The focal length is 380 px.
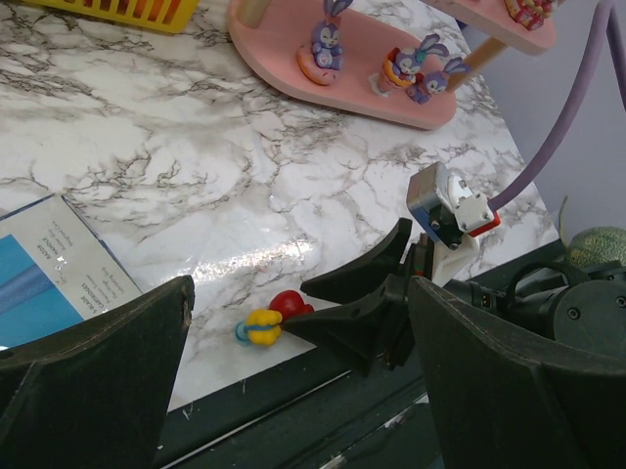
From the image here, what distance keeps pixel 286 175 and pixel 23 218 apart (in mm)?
251

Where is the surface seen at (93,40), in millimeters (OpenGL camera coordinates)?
(-217, 195, -371)

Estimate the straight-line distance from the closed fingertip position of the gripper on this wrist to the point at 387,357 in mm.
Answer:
170

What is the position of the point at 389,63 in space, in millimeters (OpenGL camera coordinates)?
(96, 228, -493)

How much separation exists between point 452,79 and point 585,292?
50.5cm

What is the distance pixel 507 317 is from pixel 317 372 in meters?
0.194

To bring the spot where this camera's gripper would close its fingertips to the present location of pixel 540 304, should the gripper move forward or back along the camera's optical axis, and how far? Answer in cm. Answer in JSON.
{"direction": "forward", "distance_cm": 7.1}

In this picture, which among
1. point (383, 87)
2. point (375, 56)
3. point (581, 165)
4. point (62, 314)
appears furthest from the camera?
point (581, 165)

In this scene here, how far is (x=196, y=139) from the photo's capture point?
0.394m

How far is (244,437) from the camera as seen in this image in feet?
1.066

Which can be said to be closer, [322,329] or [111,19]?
[322,329]

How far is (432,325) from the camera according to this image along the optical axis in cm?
12.0

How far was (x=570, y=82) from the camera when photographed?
720 mm

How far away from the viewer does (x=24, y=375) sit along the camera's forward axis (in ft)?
0.212

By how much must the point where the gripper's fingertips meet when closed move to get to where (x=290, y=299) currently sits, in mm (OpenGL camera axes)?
(-16, -35, -190)

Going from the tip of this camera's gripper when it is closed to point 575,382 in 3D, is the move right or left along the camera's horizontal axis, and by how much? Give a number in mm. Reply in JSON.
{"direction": "right", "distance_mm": 44}

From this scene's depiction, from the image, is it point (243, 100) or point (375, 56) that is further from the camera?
point (375, 56)

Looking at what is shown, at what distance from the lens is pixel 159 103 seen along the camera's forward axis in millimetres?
386

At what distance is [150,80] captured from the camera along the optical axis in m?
0.389

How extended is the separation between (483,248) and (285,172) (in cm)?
34.7

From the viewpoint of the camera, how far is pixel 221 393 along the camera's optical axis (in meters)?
0.327

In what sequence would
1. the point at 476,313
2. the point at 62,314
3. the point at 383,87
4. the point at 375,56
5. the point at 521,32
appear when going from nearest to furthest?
1. the point at 476,313
2. the point at 62,314
3. the point at 521,32
4. the point at 383,87
5. the point at 375,56

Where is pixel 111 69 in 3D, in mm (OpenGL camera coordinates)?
(-200, 166, -370)

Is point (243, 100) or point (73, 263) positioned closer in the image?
point (73, 263)

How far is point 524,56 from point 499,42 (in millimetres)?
310

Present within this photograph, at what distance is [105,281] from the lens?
0.918ft

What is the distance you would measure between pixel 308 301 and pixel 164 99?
0.255m
